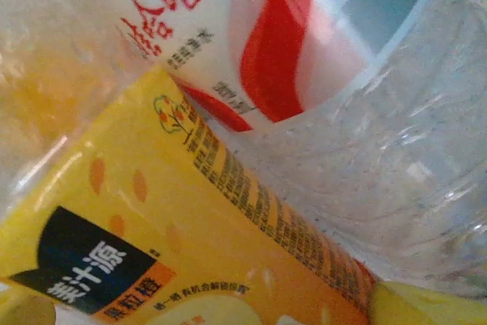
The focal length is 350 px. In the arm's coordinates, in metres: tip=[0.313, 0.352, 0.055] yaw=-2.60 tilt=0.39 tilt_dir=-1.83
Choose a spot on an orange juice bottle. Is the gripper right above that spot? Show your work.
Orange juice bottle: pixel (185, 248)
Where the gripper would land: (209, 300)
Gap right in the image ≈ -0.010 m
Gap up in the image ≈ 0.024 m
Image right, in the arm's axes = (cos(yaw), sin(yaw)) = (cos(-2.60), sin(-2.60)) = (-0.857, -0.516)
Image up, in the arm's axes = (-sin(yaw), cos(yaw)) = (0.516, -0.857)
Move = gap right × image right + gap up × image up = -0.010 × (-0.857, -0.516) + 0.024 × (0.516, -0.857) = (0.021, -0.015) m
Goal = tip + move = (0.313, 0.352) + (0.021, -0.015) = (0.334, 0.337) m
Distance to move = √(0.021² + (-0.015)²) = 0.026 m
Lined up (within 0.02 m)? 0.026 ≥ 0.02, so no
